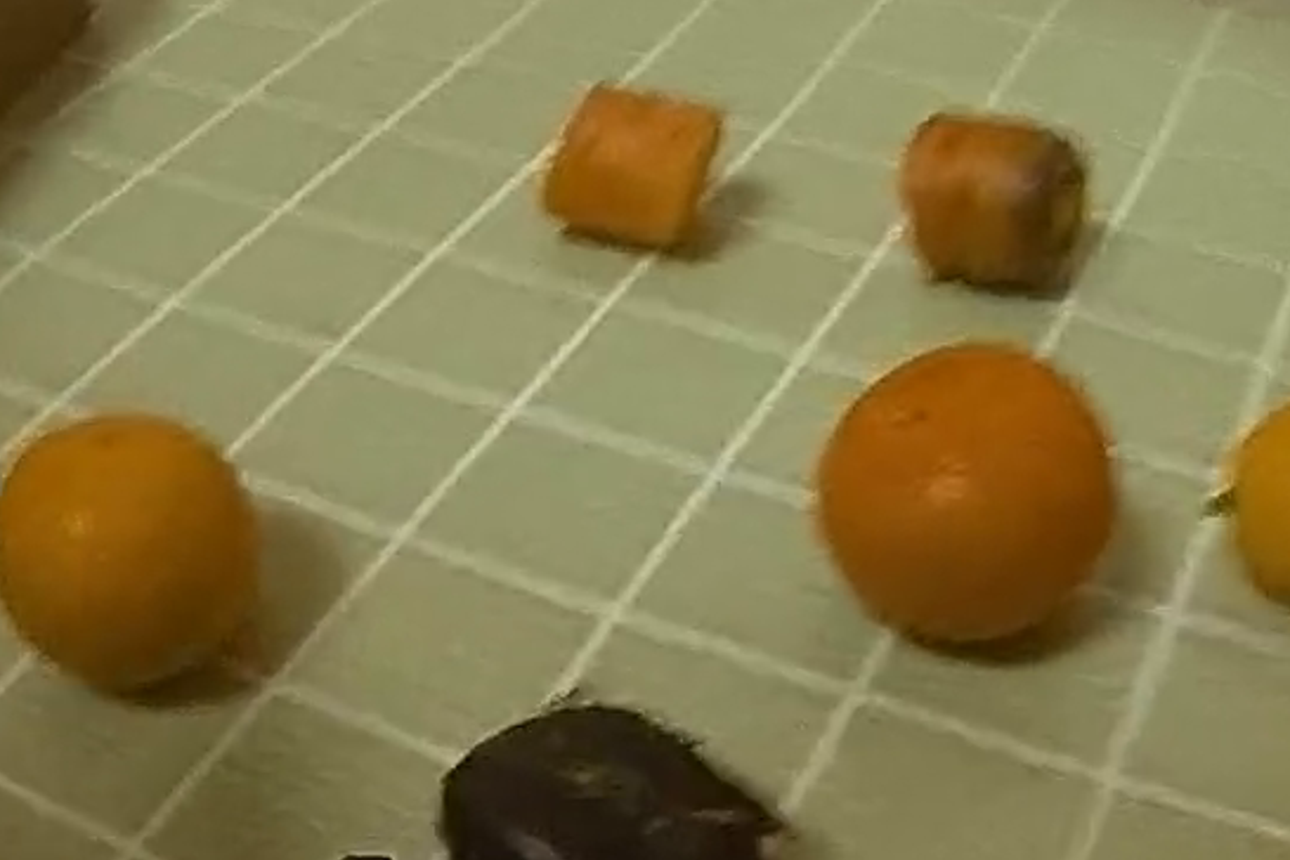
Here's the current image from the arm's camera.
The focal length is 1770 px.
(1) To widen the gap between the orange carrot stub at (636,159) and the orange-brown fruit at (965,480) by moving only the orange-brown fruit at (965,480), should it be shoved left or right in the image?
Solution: Right.
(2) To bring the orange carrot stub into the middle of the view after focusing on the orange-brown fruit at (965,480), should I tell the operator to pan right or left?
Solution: Left.
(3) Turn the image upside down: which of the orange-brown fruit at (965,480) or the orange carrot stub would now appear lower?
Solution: The orange carrot stub.
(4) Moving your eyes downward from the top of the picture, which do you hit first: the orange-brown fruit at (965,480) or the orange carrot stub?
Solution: The orange carrot stub.
